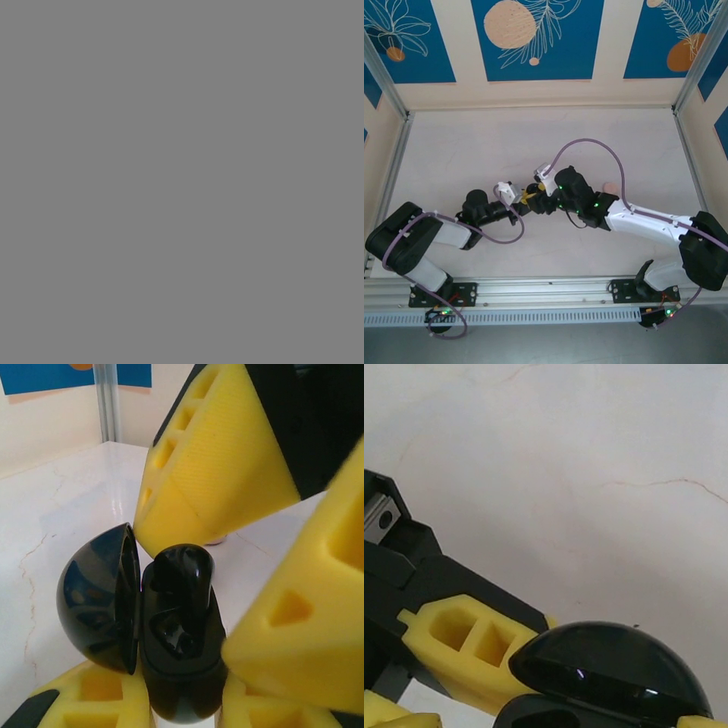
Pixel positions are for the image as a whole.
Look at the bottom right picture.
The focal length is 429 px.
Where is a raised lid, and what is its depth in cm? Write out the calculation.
Pixel: (613, 668)
Edges: (530, 641), (707, 699)
Span in the image = √((707 - 530)² + (699 - 641)²) = 186 px
Actual span ≈ 4.1 cm
Distance from the camera = focal length · actual span / span in the image = 429 · 4.1 / 186 = 9.5 cm
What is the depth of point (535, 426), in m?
0.385
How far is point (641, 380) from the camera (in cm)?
39.3
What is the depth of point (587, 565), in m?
0.299
